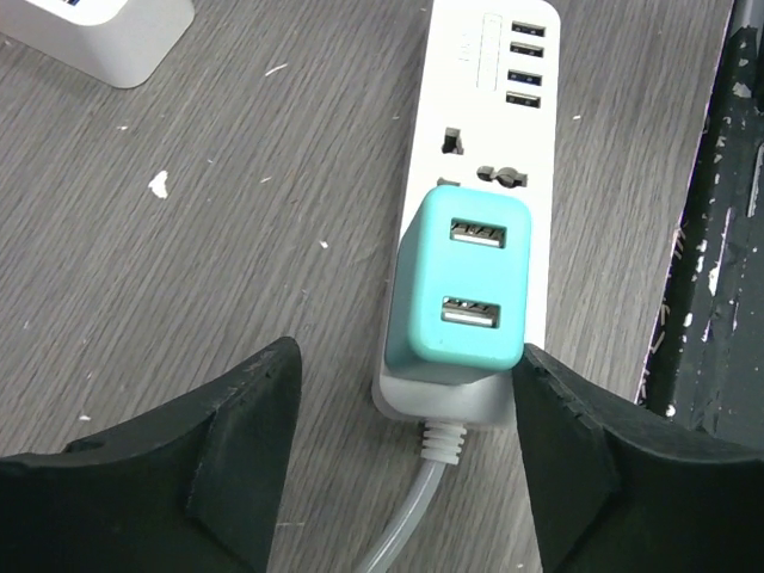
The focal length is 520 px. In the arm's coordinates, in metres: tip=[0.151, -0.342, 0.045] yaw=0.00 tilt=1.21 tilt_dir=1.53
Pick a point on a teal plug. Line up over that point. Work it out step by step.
Teal plug: pixel (457, 307)
Where the gripper would land: (405, 351)
Gap right in the picture ≈ 0.007 m
Gap up in the picture ≈ 0.001 m
Picture right, in the arm's axes = (cos(yaw), sin(yaw)) = (cos(0.00), sin(0.00)) = (1.000, 0.000)
Picture up, in the arm's axes = (-sin(yaw), cos(yaw)) = (0.000, 1.000)
Move = gap right × picture right + gap up × picture up = 0.007 × (1.000, 0.000) + 0.001 × (0.000, 1.000) = (0.007, 0.001) m
New position = tip + move = (0.151, -0.342) + (0.007, 0.001) = (0.158, -0.341) m
Distance to move = √(0.007² + 0.001²) = 0.007 m
Already lined up (within 0.02 m)? 0.007 < 0.02, so yes
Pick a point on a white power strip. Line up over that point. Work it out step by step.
White power strip: pixel (110, 36)
Where the gripper would land: (405, 351)
Gap right in the picture ≈ -0.100 m
Gap up in the picture ≈ 0.104 m
Picture right, in the arm's axes = (cos(yaw), sin(yaw)) = (cos(0.00), sin(0.00)) = (1.000, 0.000)
Picture up, in the arm's axes = (-sin(yaw), cos(yaw)) = (0.000, 1.000)
Move = gap right × picture right + gap up × picture up = -0.100 × (1.000, 0.000) + 0.104 × (0.000, 1.000) = (-0.100, 0.104) m
New position = tip + move = (0.151, -0.342) + (-0.100, 0.104) = (0.051, -0.238) m
Distance to move = √((-0.100)² + 0.104²) = 0.144 m
Already lined up (within 0.02 m)? 0.144 ≥ 0.02, so no
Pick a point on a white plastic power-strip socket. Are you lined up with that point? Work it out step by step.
White plastic power-strip socket: pixel (490, 48)
Where the gripper would land: (405, 351)
Gap right in the picture ≈ 0.029 m
Gap up in the picture ≈ 0.110 m
Picture right, in the arm's axes = (cos(yaw), sin(yaw)) = (cos(0.00), sin(0.00)) = (1.000, 0.000)
Picture up, in the arm's axes = (-sin(yaw), cos(yaw)) = (0.000, 1.000)
Move = gap right × picture right + gap up × picture up = 0.029 × (1.000, 0.000) + 0.110 × (0.000, 1.000) = (0.029, 0.110) m
New position = tip + move = (0.151, -0.342) + (0.029, 0.110) = (0.180, -0.232) m
Distance to move = √(0.029² + 0.110²) = 0.114 m
Lined up (within 0.02 m)? 0.114 ≥ 0.02, so no
